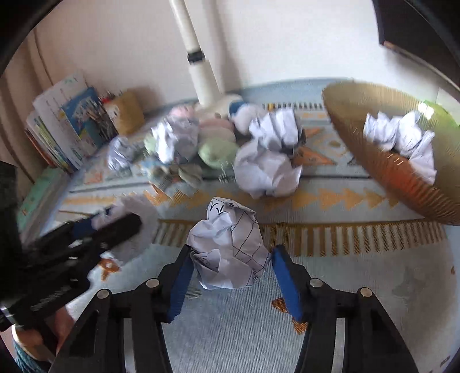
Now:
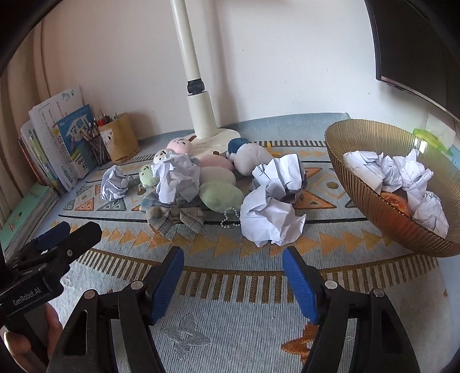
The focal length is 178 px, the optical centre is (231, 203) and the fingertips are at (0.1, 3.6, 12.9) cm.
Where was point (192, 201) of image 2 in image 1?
[191, 159]
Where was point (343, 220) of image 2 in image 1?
[344, 177]
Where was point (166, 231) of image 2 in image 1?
[166, 187]
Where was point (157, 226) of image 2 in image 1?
[157, 184]
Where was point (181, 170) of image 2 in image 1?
[179, 130]
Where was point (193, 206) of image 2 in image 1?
[192, 163]
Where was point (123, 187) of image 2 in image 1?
[129, 155]
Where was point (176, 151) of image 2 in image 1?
[177, 116]
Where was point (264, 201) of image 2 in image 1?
[256, 150]
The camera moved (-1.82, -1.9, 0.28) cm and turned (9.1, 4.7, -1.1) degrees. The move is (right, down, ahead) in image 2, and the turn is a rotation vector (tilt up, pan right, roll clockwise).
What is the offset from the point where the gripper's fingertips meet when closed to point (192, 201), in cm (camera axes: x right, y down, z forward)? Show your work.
Same point in image 1: (191, 159)
Lens distortion: small
With the camera's turn undone = (191, 159) rotated by (-9.1, -4.7, 1.1) degrees = (177, 187)
Parallax in x = 177 - 192 = -15 px
Pixels from centre = 177 - 231 = -54 px
Depth = (focal length × move right - pixels from centre × move ahead) / parallax = (178 × (-1.82) - (-54) × 0.28) / (-15) = (-323.96 - (-15.12)) / (-15) = -308.84 / (-15) = 20.6 cm
Right of the camera ≈ -4.7 cm
Down from the camera ≈ -0.2 cm
Offset = (right, down, depth) - fingertips = (-4.7, -0.2, 20.6) - (0.1, 3.6, 12.9) = (-4.8, -3.8, 7.7) cm
If I closed now, would that point be between the fingertips? no
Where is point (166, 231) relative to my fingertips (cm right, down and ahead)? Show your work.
Same point in image 1: (166, 187)
Lens distortion: small
With the camera's turn undone = (166, 187) rotated by (-9.1, -4.7, 1.1) degrees = (149, 214)
Parallax in x = 149 - 166 = -17 px
Pixels from centre = 149 - 231 = -82 px
Depth = (focal length × move right - pixels from centre × move ahead) / parallax = (178 × (-1.82) - (-82) × 0.28) / (-17) = (-323.96 - (-22.96)) / (-17) = -301 / (-17) = 17.7 cm
Right of the camera ≈ -6.9 cm
Down from the camera ≈ 3.0 cm
Offset = (right, down, depth) - fingertips = (-6.9, 3.0, 17.7) - (0.1, 3.6, 12.9) = (-7.0, -0.6, 4.8) cm
If I closed now, would that point be between the fingertips? no
